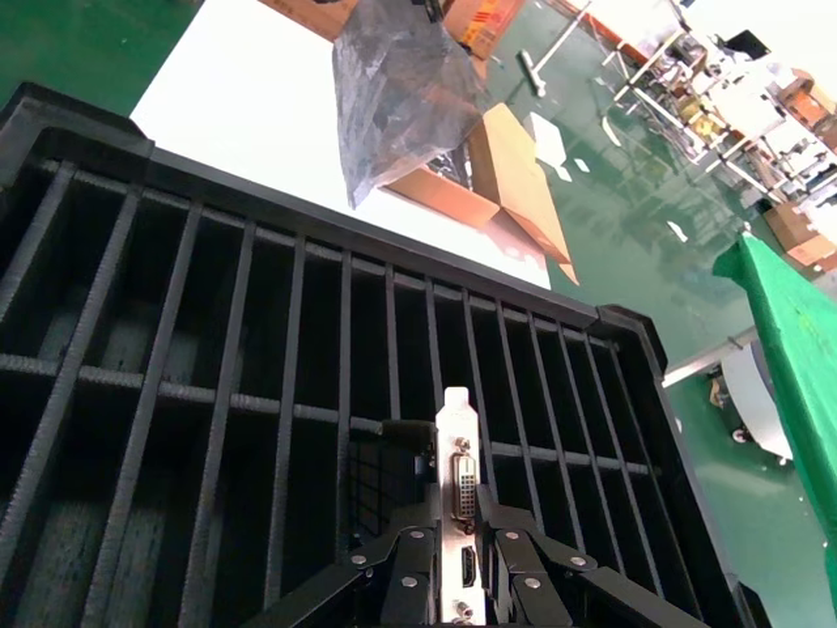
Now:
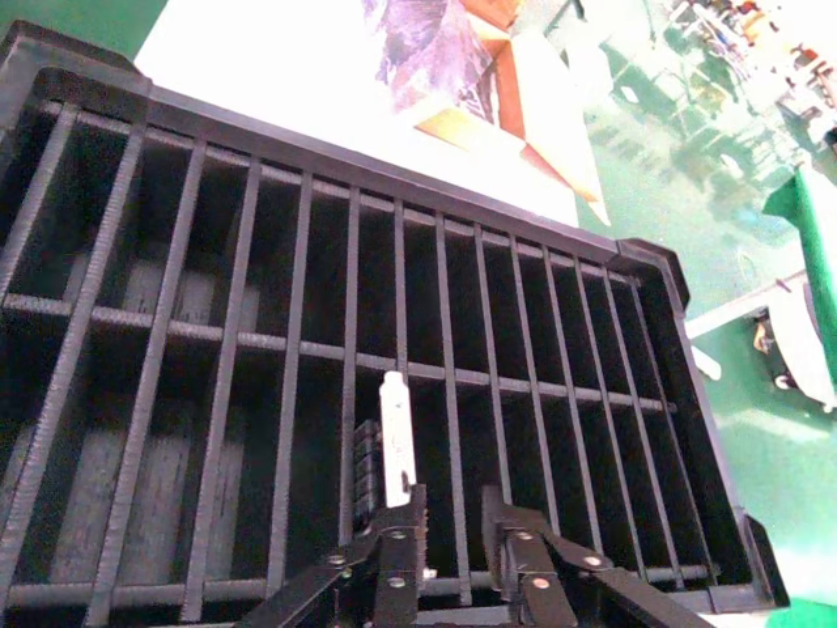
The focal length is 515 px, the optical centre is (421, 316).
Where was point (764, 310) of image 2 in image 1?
[717, 366]
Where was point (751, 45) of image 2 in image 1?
[685, 124]
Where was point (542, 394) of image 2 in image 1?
[533, 459]
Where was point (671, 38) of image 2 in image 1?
[615, 116]
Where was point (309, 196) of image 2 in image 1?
[302, 259]
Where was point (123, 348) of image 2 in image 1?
[107, 411]
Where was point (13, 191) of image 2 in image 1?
[1, 248]
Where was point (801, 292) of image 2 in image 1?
[749, 349]
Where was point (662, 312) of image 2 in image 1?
[642, 376]
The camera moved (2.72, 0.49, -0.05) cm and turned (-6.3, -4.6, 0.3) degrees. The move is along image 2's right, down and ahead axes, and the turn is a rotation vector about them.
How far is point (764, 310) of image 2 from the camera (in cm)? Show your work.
Same point in image 1: (717, 366)
Lens distortion: small
With the camera's turn undone = (717, 366) rotated by (6.3, 4.6, -0.3) degrees = (773, 309)
Shift in x = 773 - 764 = 9 px, too small to triangulate
Depth by eye ≈ 223.3 cm
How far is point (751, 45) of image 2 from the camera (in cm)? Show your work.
Same point in image 1: (685, 124)
Lens distortion: small
With the camera's turn undone = (685, 124) rotated by (6.3, 4.6, -0.3) degrees = (754, 44)
Shift in x = 754 - 751 = 3 px, too small to triangulate
Depth by eye ≈ 379.6 cm
